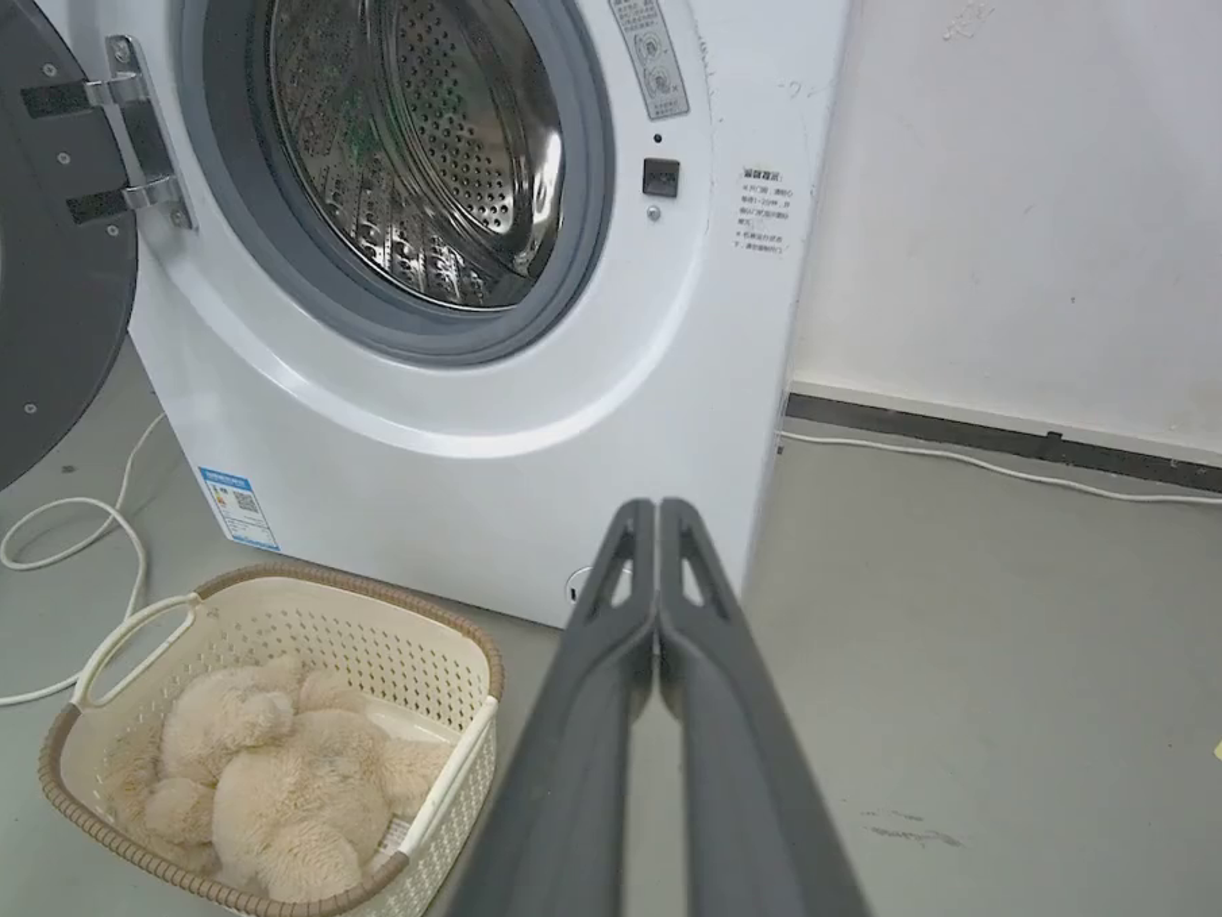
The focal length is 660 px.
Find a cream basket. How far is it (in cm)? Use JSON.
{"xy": [370, 632], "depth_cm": 59.4}
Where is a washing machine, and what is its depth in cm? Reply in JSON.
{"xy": [185, 214], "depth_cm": 53.1}
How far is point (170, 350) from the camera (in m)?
0.608
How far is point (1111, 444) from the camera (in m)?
0.936
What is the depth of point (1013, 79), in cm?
73.5
